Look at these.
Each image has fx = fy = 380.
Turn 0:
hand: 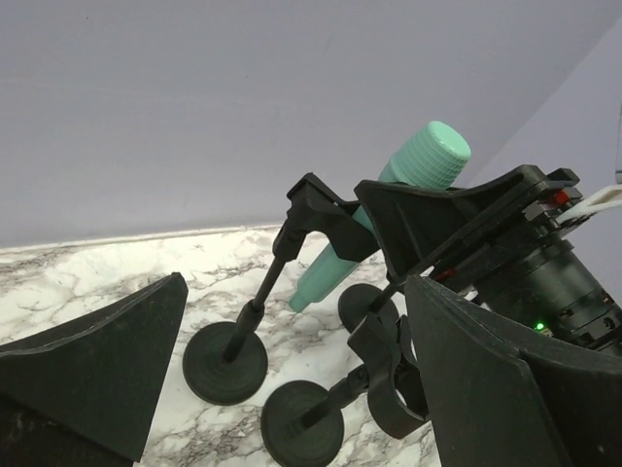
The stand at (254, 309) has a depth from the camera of 40cm.
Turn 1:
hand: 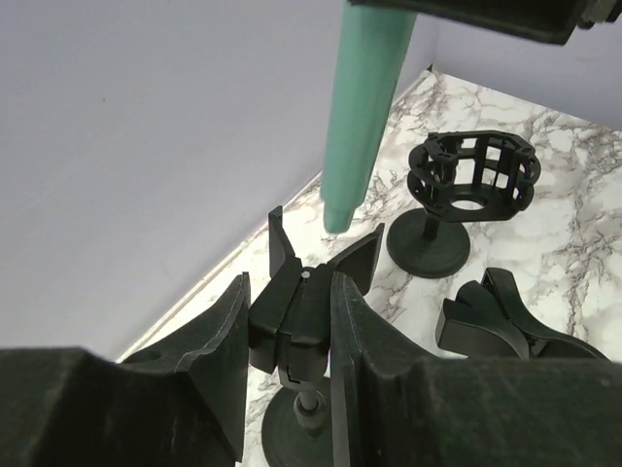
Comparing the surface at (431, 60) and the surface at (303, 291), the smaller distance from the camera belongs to the surface at (303, 291).
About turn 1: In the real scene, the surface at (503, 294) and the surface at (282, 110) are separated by 37cm, point to point.
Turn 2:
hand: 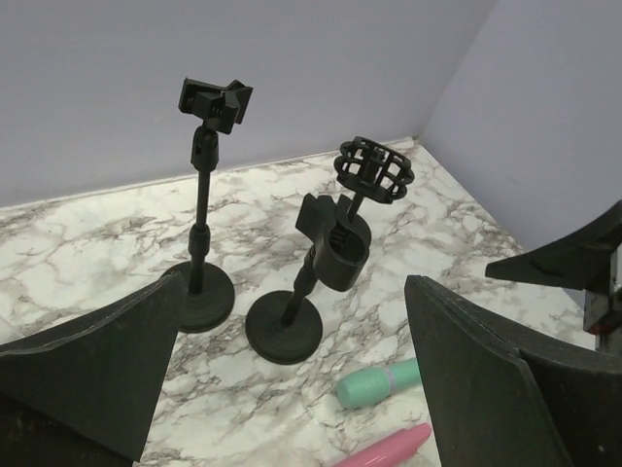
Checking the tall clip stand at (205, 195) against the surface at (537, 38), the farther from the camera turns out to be the surface at (537, 38).
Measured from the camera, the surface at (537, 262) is 31cm away.
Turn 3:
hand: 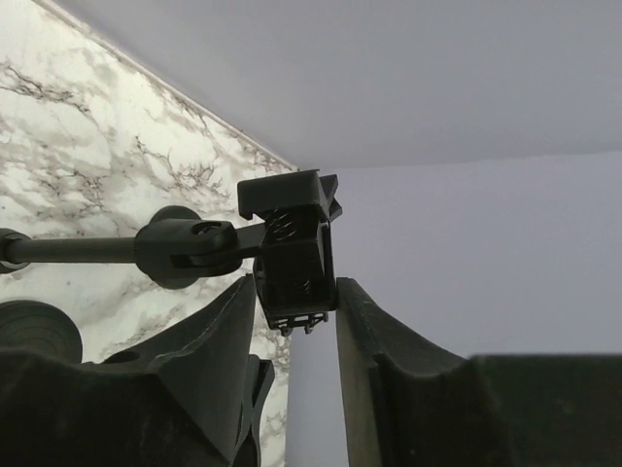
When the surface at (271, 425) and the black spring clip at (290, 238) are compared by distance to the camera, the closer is the black spring clip at (290, 238).
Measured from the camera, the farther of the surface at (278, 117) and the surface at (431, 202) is the surface at (431, 202).
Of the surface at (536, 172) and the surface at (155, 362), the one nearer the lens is the surface at (155, 362).
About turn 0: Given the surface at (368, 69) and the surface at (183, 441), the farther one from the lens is the surface at (368, 69).
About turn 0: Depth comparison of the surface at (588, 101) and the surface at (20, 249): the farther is the surface at (588, 101).
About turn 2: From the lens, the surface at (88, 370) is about 9cm away.
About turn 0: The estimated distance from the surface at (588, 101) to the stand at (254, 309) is 73cm.
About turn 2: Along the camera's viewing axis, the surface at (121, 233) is 57cm out.
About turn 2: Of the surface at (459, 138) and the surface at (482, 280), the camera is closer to the surface at (482, 280).
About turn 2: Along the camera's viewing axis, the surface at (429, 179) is 88cm out.
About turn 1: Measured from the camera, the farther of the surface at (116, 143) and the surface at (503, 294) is the surface at (116, 143).
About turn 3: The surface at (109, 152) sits 41cm from the camera.
